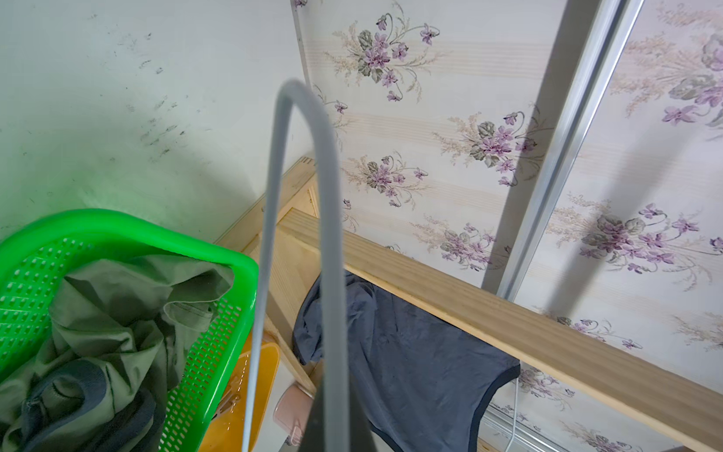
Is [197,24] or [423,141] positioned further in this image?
[423,141]

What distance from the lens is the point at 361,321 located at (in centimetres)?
72.8

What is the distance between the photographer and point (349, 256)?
1.286 ft

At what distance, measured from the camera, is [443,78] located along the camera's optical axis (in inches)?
15.63

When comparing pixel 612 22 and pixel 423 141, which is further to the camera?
pixel 423 141

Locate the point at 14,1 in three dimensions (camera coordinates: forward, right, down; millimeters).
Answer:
(194, -260, -157)

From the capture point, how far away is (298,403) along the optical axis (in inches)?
27.97

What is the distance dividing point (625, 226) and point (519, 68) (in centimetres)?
24.0

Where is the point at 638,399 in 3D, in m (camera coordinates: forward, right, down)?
(0.261, 0.223, 0.132)

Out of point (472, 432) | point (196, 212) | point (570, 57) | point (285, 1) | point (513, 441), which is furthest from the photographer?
point (513, 441)

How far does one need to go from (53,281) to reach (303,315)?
455 mm

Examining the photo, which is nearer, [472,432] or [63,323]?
[63,323]

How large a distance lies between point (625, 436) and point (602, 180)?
0.60m

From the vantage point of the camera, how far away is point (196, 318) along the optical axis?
1.072ft

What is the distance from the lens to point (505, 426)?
870 mm

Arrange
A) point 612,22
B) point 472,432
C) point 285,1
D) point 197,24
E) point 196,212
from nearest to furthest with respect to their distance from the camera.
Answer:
point 612,22
point 197,24
point 196,212
point 285,1
point 472,432

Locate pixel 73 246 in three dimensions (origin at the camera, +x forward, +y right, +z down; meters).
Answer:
(0.263, -0.283, 0.019)

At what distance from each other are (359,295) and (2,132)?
2.045 ft

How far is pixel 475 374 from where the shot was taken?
0.63 m

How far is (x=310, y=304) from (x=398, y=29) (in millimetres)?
527

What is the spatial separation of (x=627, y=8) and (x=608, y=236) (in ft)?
0.87

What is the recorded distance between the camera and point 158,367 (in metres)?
0.34

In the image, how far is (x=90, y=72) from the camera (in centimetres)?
24.2
